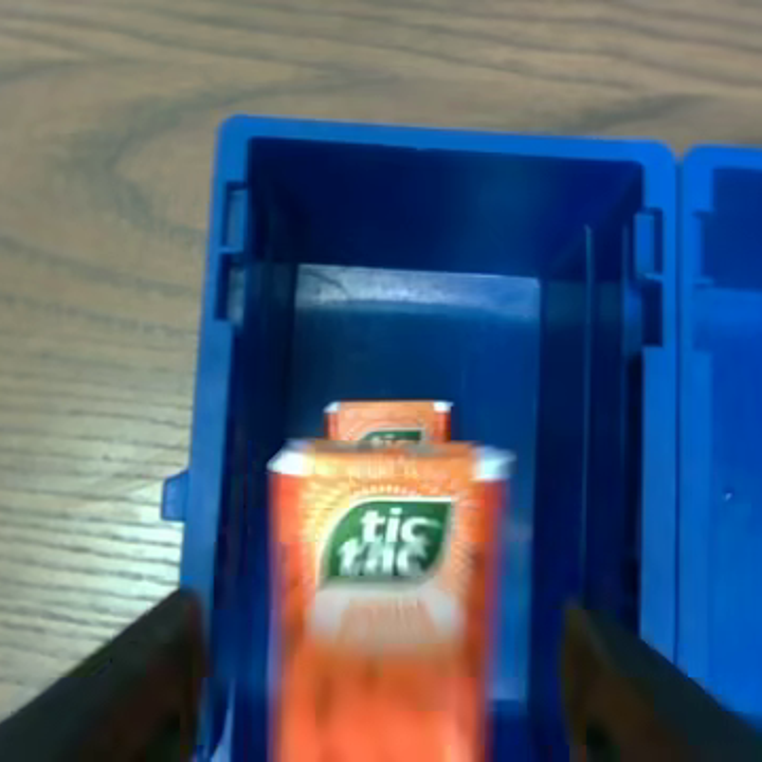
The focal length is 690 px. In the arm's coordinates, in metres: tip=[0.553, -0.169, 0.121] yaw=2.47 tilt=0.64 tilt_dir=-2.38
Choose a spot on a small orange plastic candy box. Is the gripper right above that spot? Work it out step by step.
Small orange plastic candy box: pixel (388, 583)
Where the gripper would land: (366, 618)
Offset right in the picture ~ 0.003 m
Offset up in the picture ~ 0.006 m
Picture right, in the arm's axes = (cos(yaw), sin(yaw)) = (cos(2.47), sin(2.47)) = (-0.783, 0.622)
Picture up, in the arm's axes = (-sin(yaw), cos(yaw)) = (-0.622, -0.783)
Move = offset right * picture right + offset up * picture up = 0.003 * (-0.783, 0.622) + 0.006 * (-0.622, -0.783) = (-0.006, -0.003) m
Target = tip + move = (0.553, -0.169) + (-0.006, -0.003) = (0.547, -0.172) m
Length of the move = sqrt((-0.006)**2 + (-0.003)**2) = 0.007 m
Lined up (within 0.02 m)? 0.007 < 0.02, so yes
